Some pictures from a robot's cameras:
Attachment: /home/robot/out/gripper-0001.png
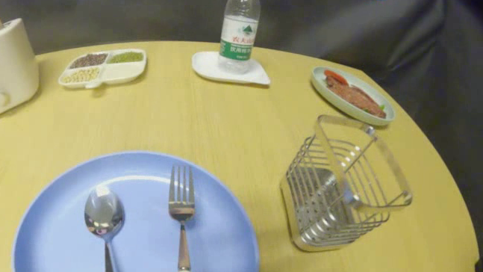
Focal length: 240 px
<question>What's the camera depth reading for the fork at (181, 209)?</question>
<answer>About 186 mm</answer>
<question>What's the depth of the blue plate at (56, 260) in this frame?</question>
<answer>About 134 mm</answer>
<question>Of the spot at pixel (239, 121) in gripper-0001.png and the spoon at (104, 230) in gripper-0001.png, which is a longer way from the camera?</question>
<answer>The spot at pixel (239, 121) in gripper-0001.png</answer>
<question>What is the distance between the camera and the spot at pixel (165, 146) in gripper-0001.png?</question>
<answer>About 281 mm</answer>
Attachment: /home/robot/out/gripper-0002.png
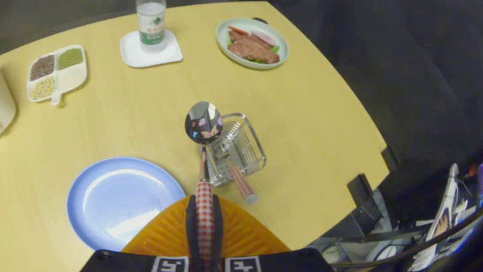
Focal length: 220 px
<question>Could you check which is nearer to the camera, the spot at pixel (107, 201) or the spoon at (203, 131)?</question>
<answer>The spoon at (203, 131)</answer>
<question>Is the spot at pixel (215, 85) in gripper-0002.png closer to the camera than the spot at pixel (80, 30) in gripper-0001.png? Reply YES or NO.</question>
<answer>YES</answer>
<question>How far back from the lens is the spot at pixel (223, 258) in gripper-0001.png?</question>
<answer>About 174 mm</answer>
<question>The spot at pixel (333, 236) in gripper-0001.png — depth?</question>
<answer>About 193 mm</answer>
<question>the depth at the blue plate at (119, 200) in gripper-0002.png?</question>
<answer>About 301 mm</answer>
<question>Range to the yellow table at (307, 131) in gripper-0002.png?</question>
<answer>About 479 mm</answer>
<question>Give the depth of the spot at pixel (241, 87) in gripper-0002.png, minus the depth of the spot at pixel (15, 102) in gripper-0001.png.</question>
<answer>213 mm</answer>
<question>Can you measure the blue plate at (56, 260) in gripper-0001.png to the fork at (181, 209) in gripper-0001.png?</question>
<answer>About 124 mm</answer>
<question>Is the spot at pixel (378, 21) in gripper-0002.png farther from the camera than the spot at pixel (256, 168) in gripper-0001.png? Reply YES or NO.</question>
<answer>YES</answer>
